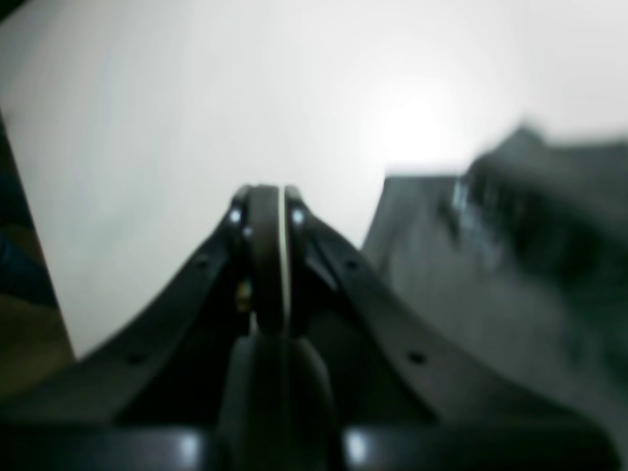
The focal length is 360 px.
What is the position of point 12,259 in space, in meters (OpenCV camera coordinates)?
(-0.781, 0.062, 0.852)

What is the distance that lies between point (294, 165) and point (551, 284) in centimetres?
14.8

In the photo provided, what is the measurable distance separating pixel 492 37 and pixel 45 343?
1.474m

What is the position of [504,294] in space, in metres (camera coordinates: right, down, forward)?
(0.085, 0.027, 0.171)

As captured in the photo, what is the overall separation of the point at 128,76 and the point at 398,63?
0.230 m

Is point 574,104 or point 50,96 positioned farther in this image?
point 50,96

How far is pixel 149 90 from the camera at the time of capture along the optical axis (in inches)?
11.34

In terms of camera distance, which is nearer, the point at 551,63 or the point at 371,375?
the point at 371,375

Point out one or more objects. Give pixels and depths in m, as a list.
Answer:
- blurred t-shirt (514, 275): 0.176 m
- table (187, 98): 0.273 m

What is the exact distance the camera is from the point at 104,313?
0.729ft

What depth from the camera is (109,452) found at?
34 mm

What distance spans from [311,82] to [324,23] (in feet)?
0.180

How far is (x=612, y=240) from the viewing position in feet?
0.564

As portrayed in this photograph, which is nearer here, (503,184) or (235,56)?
(503,184)

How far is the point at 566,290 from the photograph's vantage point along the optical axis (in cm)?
17.3

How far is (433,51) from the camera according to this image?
234mm

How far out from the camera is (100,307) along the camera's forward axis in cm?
22.5

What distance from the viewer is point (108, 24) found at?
13.41 inches
